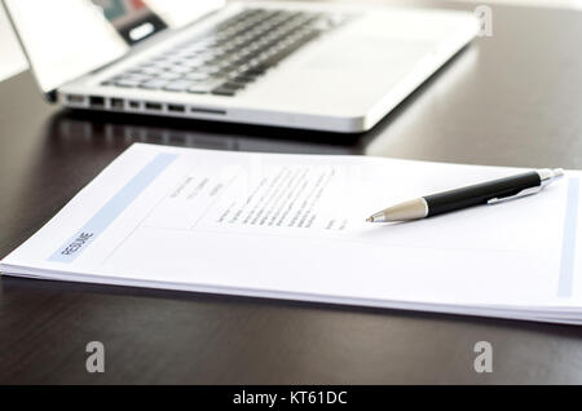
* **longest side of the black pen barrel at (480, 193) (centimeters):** 7
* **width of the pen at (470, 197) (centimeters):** 1
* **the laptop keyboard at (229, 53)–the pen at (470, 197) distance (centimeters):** 35
